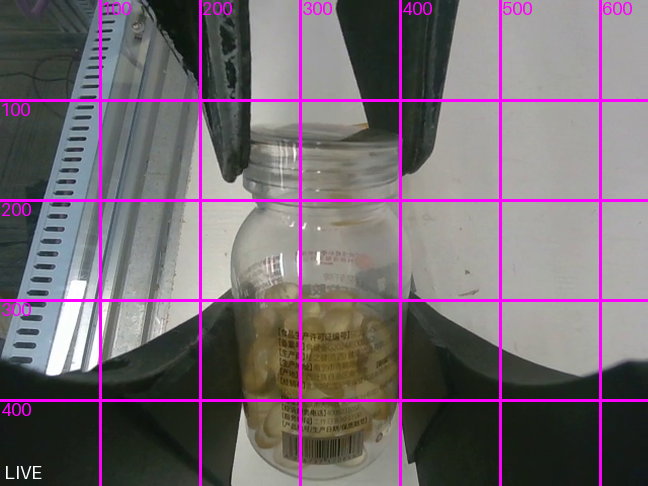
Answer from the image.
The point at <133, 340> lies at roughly 12.1 inches from the camera.
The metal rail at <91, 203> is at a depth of 13.4 inches.
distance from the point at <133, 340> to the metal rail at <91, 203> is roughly 5.1 inches
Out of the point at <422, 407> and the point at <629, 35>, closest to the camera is the point at <422, 407>.
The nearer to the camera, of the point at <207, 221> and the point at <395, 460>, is the point at <395, 460>.
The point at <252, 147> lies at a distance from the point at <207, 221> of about 9.8 inches.
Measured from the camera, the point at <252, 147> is 3.6 inches away.
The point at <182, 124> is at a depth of 14.2 inches.
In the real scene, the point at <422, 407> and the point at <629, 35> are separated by 17.0 inches, point to point.
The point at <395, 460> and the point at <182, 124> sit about 12.9 inches from each other.
